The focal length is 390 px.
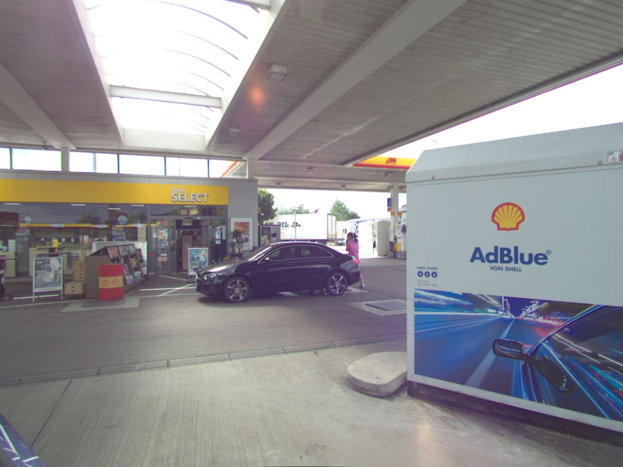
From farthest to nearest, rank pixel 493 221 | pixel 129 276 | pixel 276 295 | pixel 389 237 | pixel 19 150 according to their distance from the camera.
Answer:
1. pixel 389 237
2. pixel 19 150
3. pixel 129 276
4. pixel 276 295
5. pixel 493 221

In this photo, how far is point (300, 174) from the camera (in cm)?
2214

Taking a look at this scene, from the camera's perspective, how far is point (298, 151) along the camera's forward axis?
16259 mm

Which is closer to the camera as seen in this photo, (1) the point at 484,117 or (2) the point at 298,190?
(1) the point at 484,117

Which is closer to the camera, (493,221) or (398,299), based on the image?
(493,221)

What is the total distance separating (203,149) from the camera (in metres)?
15.9

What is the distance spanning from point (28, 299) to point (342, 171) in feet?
50.6

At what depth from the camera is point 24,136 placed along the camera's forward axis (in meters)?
13.1

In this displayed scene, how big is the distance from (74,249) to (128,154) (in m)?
4.18

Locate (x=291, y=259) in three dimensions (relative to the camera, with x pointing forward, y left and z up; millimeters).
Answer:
(11098, 571, -725)

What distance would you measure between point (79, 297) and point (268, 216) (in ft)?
112

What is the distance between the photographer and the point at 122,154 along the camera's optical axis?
15733 mm

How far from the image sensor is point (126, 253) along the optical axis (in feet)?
39.2

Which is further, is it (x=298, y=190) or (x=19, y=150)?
(x=298, y=190)

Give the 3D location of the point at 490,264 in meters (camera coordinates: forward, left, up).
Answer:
(3.25, -1.49, -0.25)

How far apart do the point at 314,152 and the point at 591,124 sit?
14.0 metres

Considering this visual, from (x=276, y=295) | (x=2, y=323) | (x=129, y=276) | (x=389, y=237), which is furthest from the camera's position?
(x=389, y=237)

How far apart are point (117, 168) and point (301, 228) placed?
99.3 ft

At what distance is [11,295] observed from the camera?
10425mm

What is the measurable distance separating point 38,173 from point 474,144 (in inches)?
628

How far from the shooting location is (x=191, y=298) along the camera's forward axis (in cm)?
1036

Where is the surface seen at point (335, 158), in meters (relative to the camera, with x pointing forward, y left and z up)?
(18.03, -1.12, 3.40)

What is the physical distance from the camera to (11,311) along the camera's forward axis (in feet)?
28.5
